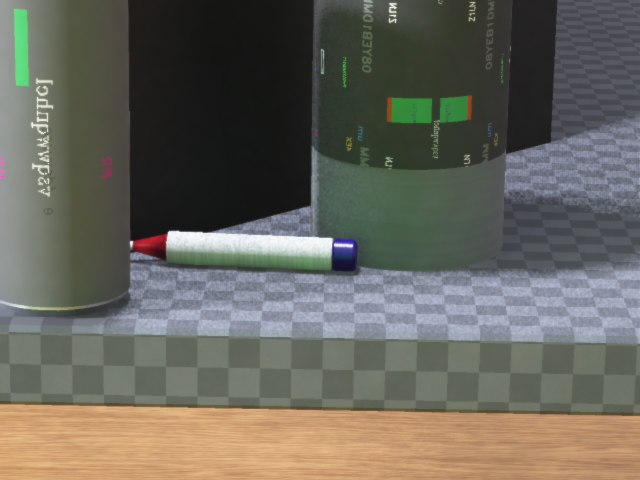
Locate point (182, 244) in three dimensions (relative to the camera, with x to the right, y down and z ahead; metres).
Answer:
(-0.052, 0.002, 0.891)

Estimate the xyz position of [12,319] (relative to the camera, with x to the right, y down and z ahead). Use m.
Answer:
(-0.109, 0.028, 0.833)

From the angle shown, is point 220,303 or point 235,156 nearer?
point 220,303

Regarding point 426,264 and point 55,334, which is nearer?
point 55,334

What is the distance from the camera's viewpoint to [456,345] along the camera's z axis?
2.711ft

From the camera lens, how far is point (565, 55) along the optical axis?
4.120 ft

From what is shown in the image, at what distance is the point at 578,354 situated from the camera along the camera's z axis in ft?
2.71

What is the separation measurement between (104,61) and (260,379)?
12.5cm

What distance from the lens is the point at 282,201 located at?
96.3 centimetres

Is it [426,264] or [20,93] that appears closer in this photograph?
[20,93]

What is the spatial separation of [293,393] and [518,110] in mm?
272

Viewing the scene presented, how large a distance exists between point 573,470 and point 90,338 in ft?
5.58

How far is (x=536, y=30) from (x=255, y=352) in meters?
0.29

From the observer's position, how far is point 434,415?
8.604ft

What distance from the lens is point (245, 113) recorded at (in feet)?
3.08

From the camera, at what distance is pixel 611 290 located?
34.46 inches

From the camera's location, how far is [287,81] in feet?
3.12

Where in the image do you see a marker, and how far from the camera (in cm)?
(251, 251), 88.8 cm
